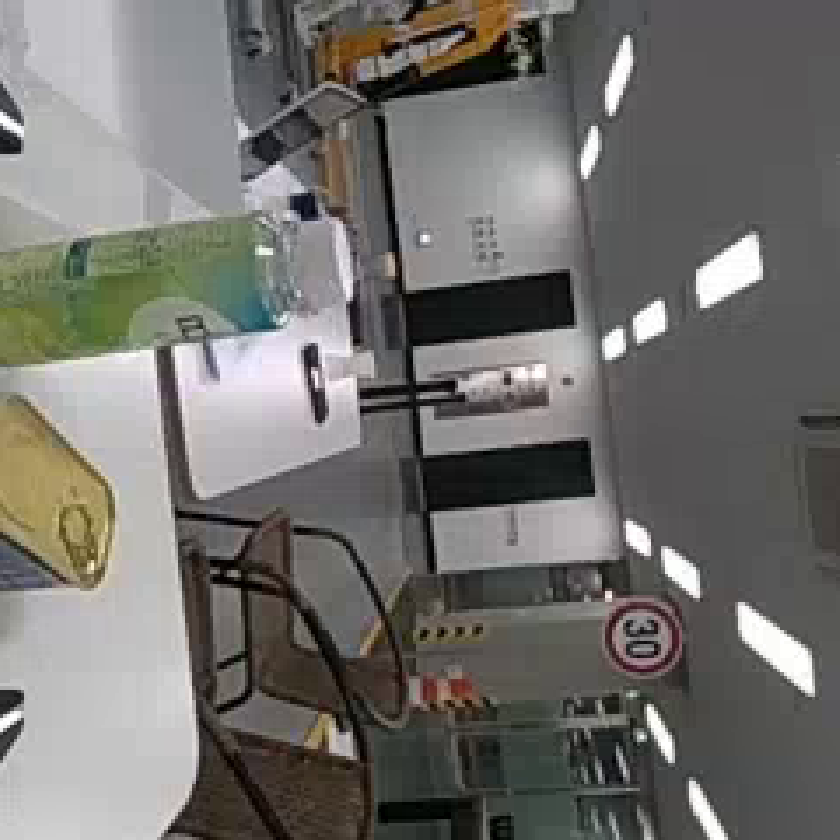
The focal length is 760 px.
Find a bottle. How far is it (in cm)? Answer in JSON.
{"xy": [197, 281], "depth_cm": 33.0}
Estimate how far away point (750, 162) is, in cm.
442.2
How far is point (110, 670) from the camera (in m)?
0.462
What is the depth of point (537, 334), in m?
10.715
